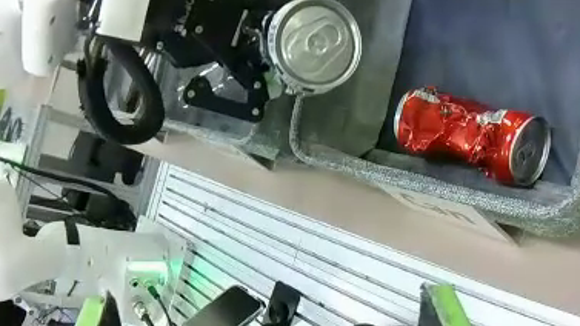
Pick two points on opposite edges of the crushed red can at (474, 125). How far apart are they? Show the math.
True span ~ 4.5 cm
Opposite edges: (465, 160), (480, 103)
Apparent span = sqrt((480 - 465)**2 + (160 - 103)**2) = 59 px
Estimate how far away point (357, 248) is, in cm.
72.1
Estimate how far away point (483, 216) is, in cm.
38.0
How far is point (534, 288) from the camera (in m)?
0.375
